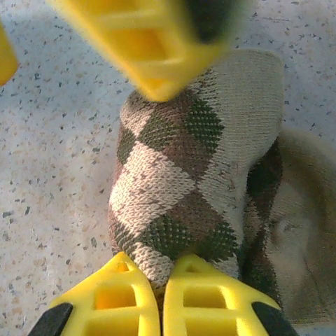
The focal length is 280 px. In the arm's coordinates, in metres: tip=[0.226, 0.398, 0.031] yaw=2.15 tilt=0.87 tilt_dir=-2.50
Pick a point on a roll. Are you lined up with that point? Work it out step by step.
Roll: pixel (171, 182)
Going straight down, the gripper lands at: (166, 275)
Gap right in the picture ≈ 0.005 m
Gap up in the picture ≈ 0.024 m
Picture right, in the arm's axes = (cos(yaw), sin(yaw)) = (cos(2.15), sin(2.15)) = (-0.547, 0.837)
Picture up, in the arm's axes = (-sin(yaw), cos(yaw)) = (-0.837, -0.547)
Move = gap right × picture right + gap up × picture up = 0.005 × (-0.547, 0.837) + 0.024 × (-0.837, -0.547) = (-0.023, -0.009) m
Goal = tip + move = (0.226, 0.398) + (-0.023, -0.009) = (0.203, 0.389) m
Length of the move = √((-0.023)² + (-0.009)²) = 0.025 m
Lined up (within 0.02 m)? 0.025 ≥ 0.02, so no
